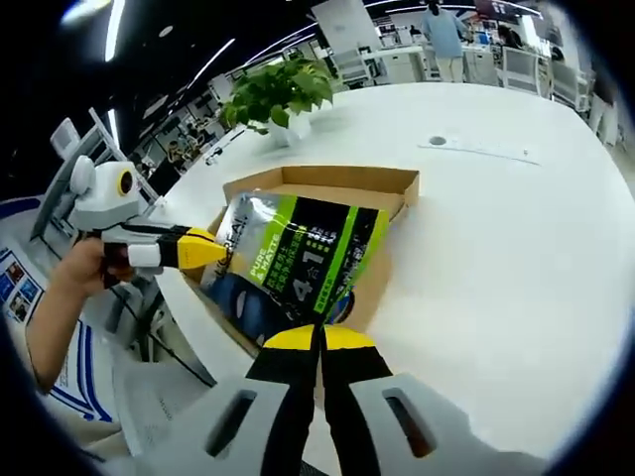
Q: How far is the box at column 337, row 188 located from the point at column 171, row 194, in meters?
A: 1.303 meters
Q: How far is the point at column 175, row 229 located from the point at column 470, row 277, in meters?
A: 0.333 meters
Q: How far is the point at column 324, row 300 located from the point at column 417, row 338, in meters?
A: 0.141 meters
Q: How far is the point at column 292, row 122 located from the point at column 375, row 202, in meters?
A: 0.459 meters
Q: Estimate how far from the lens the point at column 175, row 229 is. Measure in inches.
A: 6.9 inches
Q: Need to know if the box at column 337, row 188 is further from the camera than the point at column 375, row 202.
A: yes
